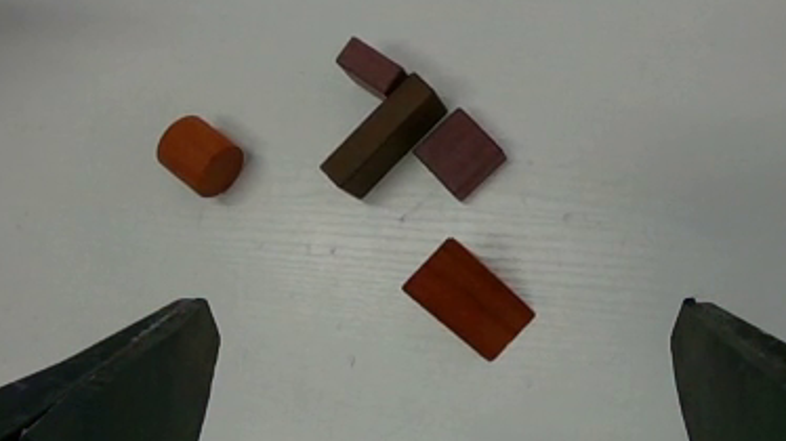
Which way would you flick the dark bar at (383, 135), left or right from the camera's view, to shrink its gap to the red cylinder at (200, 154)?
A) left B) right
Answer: A) left
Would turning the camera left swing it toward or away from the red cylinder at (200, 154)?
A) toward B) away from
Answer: A) toward
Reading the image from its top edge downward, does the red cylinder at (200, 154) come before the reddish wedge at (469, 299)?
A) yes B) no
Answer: A) yes
